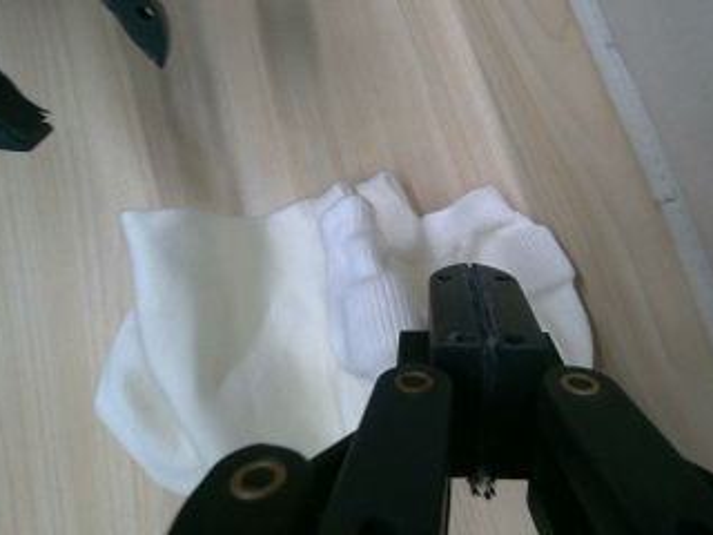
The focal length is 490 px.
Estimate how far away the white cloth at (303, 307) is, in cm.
16.2
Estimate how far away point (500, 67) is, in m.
0.167
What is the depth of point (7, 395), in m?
0.167
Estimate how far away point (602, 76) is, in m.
0.162
